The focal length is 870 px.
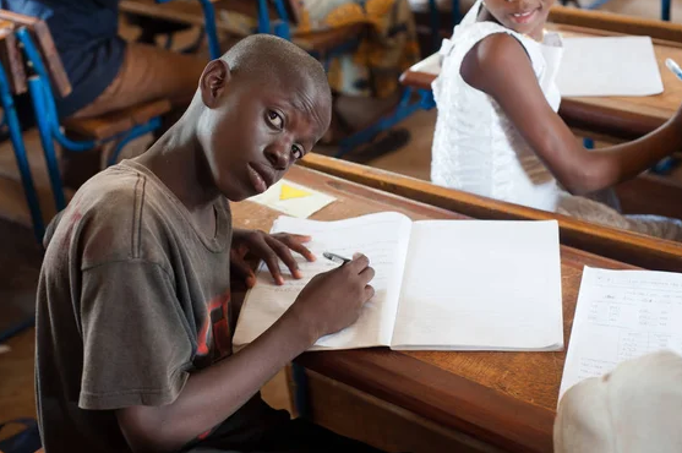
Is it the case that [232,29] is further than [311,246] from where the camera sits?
Yes

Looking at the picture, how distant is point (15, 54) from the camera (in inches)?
91.2

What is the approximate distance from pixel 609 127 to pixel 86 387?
131 centimetres

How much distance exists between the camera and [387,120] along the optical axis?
3716 mm

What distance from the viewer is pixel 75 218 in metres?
1.03

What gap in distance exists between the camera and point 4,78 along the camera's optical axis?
7.63ft

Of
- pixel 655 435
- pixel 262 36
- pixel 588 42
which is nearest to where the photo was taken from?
pixel 655 435

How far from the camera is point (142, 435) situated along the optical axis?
105cm

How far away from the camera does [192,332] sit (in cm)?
112

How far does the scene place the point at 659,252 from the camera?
1.34m

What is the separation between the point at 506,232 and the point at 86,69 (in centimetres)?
180

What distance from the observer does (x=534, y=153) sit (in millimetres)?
1745

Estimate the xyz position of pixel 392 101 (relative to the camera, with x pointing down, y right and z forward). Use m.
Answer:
(-0.57, 0.23, 3.98)

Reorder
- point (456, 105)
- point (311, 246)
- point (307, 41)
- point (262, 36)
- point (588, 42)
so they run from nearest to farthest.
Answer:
1. point (262, 36)
2. point (311, 246)
3. point (456, 105)
4. point (588, 42)
5. point (307, 41)

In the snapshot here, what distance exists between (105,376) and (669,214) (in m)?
1.66

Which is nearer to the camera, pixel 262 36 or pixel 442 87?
pixel 262 36

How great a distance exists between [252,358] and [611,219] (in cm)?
98

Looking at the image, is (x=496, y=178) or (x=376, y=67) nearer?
(x=496, y=178)

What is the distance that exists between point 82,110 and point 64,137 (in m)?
0.23

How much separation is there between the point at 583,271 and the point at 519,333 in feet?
0.63

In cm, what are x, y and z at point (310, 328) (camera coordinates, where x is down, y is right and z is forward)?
(14, -4, 117)

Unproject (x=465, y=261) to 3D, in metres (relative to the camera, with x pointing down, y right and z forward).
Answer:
(0.05, 0.19, 1.34)

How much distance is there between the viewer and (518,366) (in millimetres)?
1125
